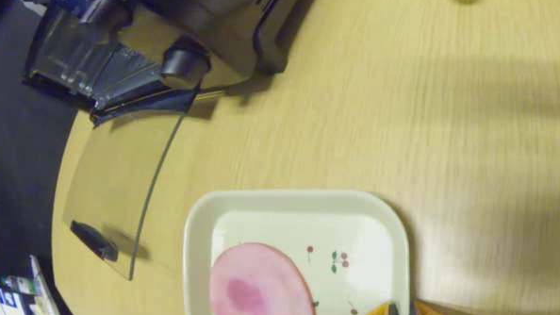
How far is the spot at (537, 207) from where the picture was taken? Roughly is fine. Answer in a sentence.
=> The depth is 4 in.
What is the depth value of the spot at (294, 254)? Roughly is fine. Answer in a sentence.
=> I'd say 6 in.
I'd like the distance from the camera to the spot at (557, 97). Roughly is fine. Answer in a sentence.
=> The camera is 4 in from the spot at (557, 97).
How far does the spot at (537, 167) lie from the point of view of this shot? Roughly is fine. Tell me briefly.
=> Approximately 4 in.
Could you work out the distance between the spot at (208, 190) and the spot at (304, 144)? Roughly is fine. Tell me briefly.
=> approx 4 in
